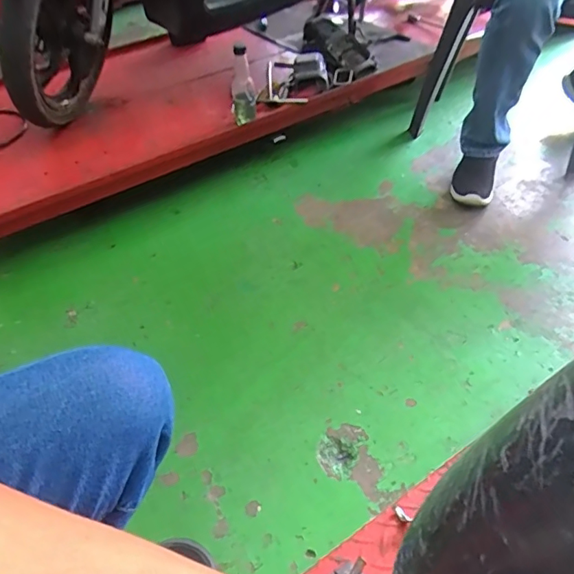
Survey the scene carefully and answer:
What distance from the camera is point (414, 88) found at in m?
1.519

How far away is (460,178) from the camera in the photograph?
1255mm

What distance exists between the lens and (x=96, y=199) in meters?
1.172

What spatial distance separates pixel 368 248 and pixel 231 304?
342 mm

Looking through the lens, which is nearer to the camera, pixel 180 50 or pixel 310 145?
pixel 310 145

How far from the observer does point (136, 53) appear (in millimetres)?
1591

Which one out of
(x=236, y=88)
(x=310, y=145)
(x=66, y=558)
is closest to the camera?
(x=66, y=558)

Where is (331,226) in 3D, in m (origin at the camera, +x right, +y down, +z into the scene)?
(0.108, -0.146, 1.210)

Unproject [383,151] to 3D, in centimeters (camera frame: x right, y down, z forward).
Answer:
(27.1, -38.1, 141.5)

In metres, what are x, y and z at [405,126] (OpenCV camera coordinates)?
(0.341, -0.462, 1.452)

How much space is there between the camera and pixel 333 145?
141.0 cm

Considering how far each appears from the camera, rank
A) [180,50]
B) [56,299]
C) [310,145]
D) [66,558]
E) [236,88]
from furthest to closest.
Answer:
1. [180,50]
2. [310,145]
3. [236,88]
4. [56,299]
5. [66,558]

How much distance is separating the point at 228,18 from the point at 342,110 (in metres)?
0.382

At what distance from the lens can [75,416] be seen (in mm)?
408

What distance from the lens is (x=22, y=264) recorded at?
1.183m

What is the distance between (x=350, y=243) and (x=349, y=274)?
10.2 centimetres

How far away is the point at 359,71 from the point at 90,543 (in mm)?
1381

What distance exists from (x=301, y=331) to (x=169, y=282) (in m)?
0.313

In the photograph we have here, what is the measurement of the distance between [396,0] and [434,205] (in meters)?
1.018

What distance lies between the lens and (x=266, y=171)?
135.7 cm

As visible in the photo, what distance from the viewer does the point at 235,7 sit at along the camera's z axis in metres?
1.265

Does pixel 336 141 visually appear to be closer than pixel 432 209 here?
No

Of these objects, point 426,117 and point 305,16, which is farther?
point 305,16
